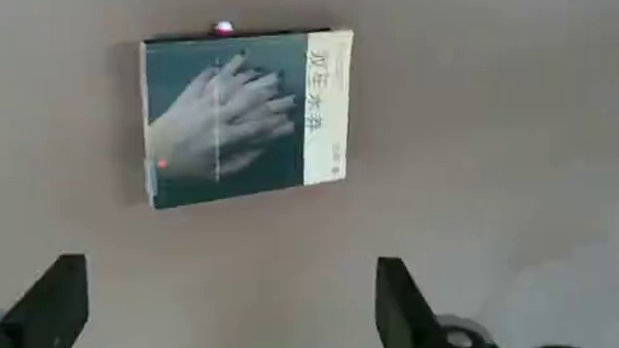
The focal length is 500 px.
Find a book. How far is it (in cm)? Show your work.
Pixel: (246, 112)
Edge pixels: (245, 35), (254, 192)
Size in pixels = √((254 − 245)² + (192 − 35)²) = 157 px
Actual size ≈ 16.1 cm
Distance from the camera = focal length × actual size / size in pixels = 500 × 16.1 / 157 = 51.3 cm
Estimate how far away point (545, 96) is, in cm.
61.4
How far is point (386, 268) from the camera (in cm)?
13.2
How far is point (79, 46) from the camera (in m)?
0.436
